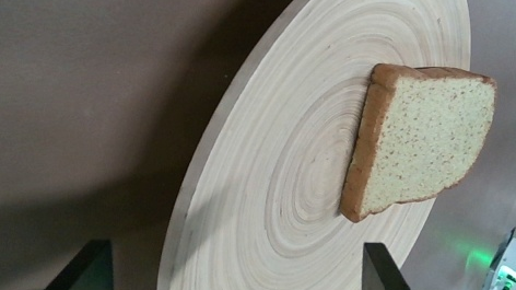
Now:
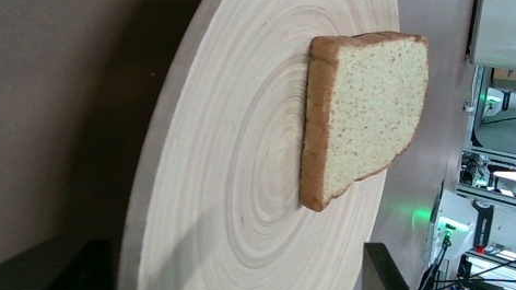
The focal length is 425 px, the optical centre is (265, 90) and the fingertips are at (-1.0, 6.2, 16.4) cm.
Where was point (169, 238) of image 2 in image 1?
[213, 206]
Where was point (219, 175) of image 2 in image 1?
[265, 168]
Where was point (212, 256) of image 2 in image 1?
[248, 234]
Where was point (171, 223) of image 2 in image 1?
[216, 195]
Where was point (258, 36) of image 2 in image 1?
[320, 57]
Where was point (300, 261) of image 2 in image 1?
[329, 263]
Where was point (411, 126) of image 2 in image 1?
[466, 163]
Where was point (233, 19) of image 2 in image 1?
[296, 41]
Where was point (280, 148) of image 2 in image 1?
[327, 157]
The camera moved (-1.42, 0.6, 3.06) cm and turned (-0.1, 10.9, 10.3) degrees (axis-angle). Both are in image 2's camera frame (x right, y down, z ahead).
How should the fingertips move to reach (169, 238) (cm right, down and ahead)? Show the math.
In image 1: (213, 206)
Lens distortion: small
Without the rotation = (213, 206) rotated by (0.1, -10.9, -10.3) degrees = (151, 225)
Parallax in x = 151 - 169 = -18 px
Pixels from centre = 151 - 265 = -114 px
Depth = (focal length * move right - pixels from centre * move ahead) / parallax = (425 * (-1.42) - (-114) * 3.06) / (-18) = (-603.5 - (-348.84)) / (-18) = -254.66 / (-18) = 14.1 cm
Right of the camera = (x - centre x) * depth / focal length = (169 - 265) * 14.1 / 425 = -3.2 cm
Down from the camera = (y - centre y) * depth / focal length = (238 - 90) * 14.1 / 425 = 4.9 cm
Offset = (right, down, depth) - fingertips = (-3.2, 4.9, 14.1) - (-1.0, 6.2, 16.4) = (-2.2, -1.3, -2.3) cm
Between the fingers? maybe
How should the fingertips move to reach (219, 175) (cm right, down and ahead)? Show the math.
In image 1: (265, 168)
Lens distortion: small
Without the rotation = (265, 168) rotated by (0.1, -10.9, -10.3) degrees = (198, 174)
Parallax in x = 198 - 219 = -21 px
Pixels from centre = 198 - 265 = -67 px
Depth = (focal length * move right - pixels from centre * move ahead) / parallax = (425 * (-1.42) - (-67) * 3.06) / (-21) = (-603.5 - (-205.02)) / (-21) = -398.48 / (-21) = 19.0 cm
Right of the camera = (x - centre x) * depth / focal length = (219 - 265) * 19.0 / 425 = -2.1 cm
Down from the camera = (y - centre y) * depth / focal length = (175 - 90) * 19.0 / 425 = 3.8 cm
Offset = (right, down, depth) - fingertips = (-2.1, 3.8, 19.0) - (-1.0, 6.2, 16.4) = (-1.1, -2.4, 2.6) cm
Between the fingers? no
